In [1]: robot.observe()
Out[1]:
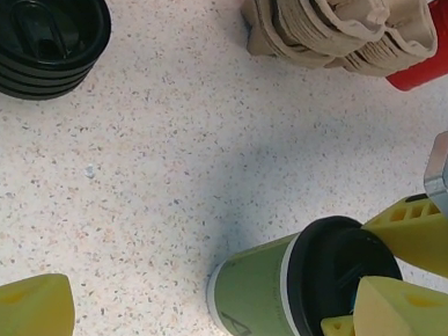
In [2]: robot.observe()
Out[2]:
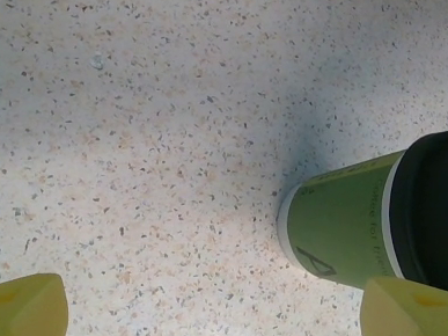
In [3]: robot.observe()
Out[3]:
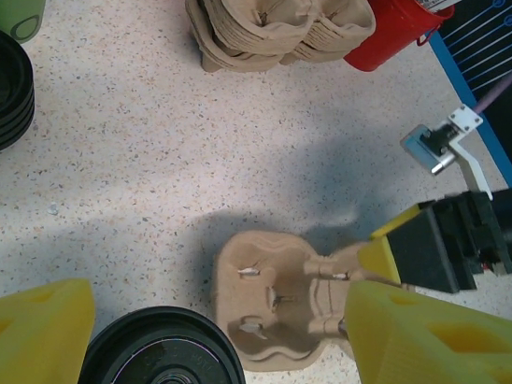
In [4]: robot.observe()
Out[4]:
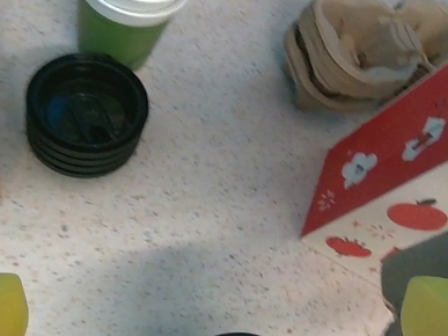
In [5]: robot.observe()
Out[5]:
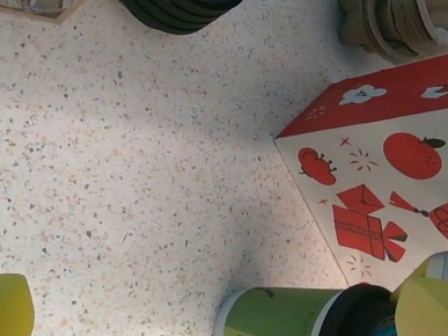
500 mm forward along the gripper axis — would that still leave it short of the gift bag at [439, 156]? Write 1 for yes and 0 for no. 0
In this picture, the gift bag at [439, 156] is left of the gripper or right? right
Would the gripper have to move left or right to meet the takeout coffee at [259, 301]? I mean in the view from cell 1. right
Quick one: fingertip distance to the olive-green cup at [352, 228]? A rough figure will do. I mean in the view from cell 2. about 145 mm
